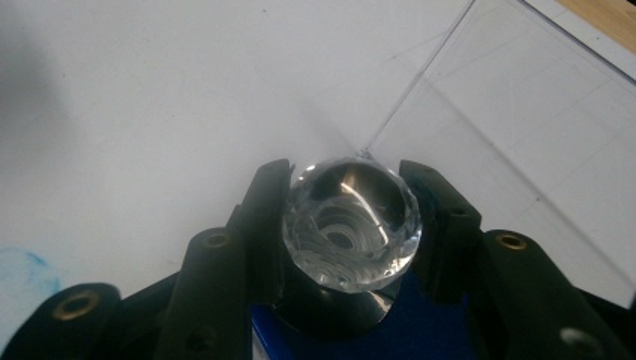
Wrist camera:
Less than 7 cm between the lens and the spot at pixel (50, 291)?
no
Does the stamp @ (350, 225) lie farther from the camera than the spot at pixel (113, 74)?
no
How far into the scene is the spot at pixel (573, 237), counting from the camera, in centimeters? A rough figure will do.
Roughly 16 cm from the viewpoint.
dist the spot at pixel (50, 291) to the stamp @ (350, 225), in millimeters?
Best guess: 136 mm.
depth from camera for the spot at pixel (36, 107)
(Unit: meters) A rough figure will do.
Close to 0.18 m.
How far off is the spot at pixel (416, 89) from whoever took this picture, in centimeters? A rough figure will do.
The spot at pixel (416, 89) sits about 20 cm away.
